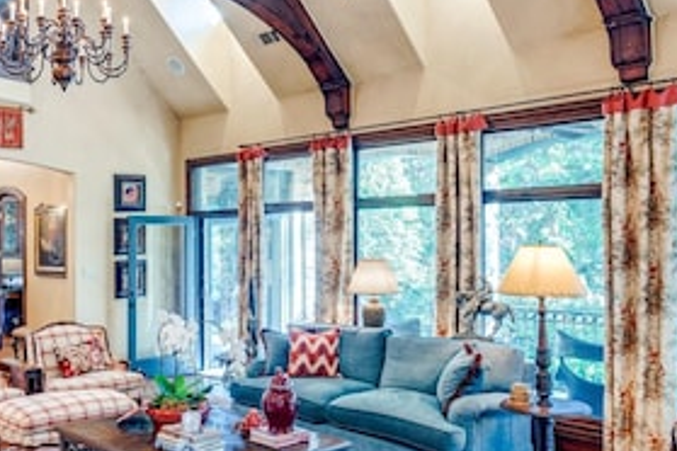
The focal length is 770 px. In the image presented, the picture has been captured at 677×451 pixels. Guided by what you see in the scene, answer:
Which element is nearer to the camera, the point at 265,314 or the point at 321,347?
the point at 321,347

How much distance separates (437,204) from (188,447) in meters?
3.58

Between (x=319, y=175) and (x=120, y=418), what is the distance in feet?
11.8

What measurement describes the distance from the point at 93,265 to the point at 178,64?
255 centimetres

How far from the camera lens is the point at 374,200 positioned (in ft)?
25.5

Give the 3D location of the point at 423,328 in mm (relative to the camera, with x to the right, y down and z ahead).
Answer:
(727, 945, 7409)

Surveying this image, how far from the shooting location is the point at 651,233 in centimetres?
586

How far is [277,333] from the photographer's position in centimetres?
672

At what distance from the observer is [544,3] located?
20.7 feet

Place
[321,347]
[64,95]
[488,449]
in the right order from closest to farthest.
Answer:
1. [488,449]
2. [321,347]
3. [64,95]

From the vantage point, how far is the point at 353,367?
6393 millimetres

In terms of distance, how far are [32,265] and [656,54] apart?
25.0 feet

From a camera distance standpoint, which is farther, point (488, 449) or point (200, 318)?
point (200, 318)

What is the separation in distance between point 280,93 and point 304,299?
2.29 m

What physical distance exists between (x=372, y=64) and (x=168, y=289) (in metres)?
3.93

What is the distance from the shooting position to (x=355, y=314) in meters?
7.76

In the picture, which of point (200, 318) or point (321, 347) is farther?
point (200, 318)

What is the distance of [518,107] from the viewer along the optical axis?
667 cm

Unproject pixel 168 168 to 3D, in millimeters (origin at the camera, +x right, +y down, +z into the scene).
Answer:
(-2176, -723, 9493)

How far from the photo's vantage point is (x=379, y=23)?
7042 millimetres

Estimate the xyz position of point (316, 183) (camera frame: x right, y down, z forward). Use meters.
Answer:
(-0.27, -0.44, 7.99)

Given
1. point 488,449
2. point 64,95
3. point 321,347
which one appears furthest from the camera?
point 64,95

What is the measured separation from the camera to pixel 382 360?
632 centimetres
